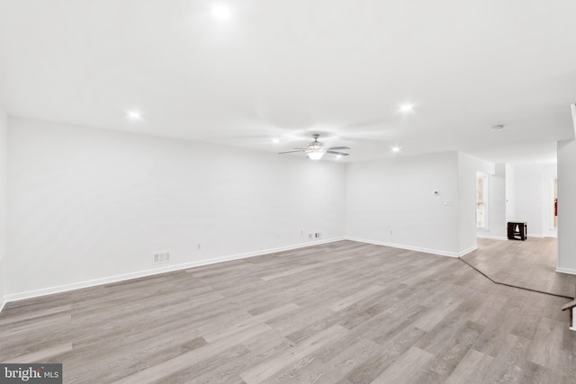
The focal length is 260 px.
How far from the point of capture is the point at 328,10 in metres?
1.58

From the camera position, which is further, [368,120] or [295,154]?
[295,154]

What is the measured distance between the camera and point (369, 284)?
4.36 m

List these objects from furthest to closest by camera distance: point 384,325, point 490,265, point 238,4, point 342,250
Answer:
point 342,250, point 490,265, point 384,325, point 238,4

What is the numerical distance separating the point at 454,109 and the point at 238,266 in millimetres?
4696

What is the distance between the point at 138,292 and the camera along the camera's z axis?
4016 millimetres

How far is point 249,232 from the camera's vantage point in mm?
6348

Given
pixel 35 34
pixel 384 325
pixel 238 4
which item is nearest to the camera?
pixel 238 4

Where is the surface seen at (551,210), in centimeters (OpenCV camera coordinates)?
(950, 68, 929)

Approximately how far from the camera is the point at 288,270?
5.18m

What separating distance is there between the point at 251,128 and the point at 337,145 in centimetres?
226

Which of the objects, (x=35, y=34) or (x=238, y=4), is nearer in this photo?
(x=238, y=4)

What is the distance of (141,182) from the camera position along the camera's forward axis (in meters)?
4.85

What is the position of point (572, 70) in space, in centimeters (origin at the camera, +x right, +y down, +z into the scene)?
(254, -108, 229)

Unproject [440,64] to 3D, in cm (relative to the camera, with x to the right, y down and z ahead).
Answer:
(131, -110, 221)

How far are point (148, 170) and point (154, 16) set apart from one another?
12.6 feet

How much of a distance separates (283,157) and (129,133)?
3614mm

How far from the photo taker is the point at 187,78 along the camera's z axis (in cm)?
254

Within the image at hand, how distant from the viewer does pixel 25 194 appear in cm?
385

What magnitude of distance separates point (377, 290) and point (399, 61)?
3.35 meters

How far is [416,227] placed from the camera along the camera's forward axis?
7.08 metres

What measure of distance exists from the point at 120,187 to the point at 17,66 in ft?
8.58

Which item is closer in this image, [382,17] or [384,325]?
[382,17]
